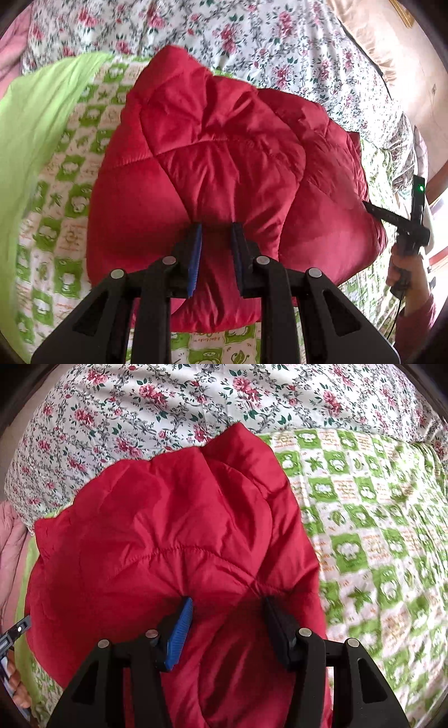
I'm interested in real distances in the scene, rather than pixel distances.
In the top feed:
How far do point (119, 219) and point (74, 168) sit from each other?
0.500 ft

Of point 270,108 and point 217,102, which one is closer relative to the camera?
point 217,102

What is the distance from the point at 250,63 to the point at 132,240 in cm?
35.2

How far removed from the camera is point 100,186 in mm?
108

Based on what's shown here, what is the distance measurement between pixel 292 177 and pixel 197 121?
0.103m

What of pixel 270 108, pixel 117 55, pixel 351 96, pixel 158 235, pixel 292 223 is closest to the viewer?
pixel 158 235

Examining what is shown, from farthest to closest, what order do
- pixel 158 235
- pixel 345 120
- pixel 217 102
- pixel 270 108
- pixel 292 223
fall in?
pixel 345 120, pixel 270 108, pixel 217 102, pixel 292 223, pixel 158 235

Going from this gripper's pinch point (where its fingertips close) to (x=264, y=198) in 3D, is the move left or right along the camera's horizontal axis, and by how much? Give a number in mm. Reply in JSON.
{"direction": "right", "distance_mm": 39}

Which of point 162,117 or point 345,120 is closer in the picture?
point 162,117

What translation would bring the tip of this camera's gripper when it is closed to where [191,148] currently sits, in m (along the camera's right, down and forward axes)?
(-0.020, -0.063, 0.008)

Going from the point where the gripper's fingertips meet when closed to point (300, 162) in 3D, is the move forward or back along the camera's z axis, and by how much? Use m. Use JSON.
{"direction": "forward", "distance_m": 0.034}

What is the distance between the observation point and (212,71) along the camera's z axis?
0.916ft

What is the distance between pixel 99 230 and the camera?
95 millimetres

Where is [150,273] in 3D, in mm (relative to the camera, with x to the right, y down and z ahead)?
(-29, 40, 64)

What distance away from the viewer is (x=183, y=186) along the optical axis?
0.123 meters

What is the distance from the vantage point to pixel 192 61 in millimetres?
167

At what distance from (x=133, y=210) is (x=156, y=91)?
11.8 centimetres

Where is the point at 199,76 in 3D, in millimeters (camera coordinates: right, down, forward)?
(-18, -121, 170)

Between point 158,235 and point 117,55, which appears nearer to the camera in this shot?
point 158,235

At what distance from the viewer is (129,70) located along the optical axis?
0.231 m

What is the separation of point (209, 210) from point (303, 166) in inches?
4.33

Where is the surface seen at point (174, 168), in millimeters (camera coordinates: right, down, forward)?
(-31, -10, 126)

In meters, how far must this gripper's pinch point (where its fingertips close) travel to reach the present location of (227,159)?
0.057

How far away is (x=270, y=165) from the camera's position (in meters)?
0.148

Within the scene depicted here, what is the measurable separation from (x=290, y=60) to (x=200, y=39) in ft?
0.609

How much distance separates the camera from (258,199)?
13.0 centimetres

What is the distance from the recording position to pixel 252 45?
244 mm
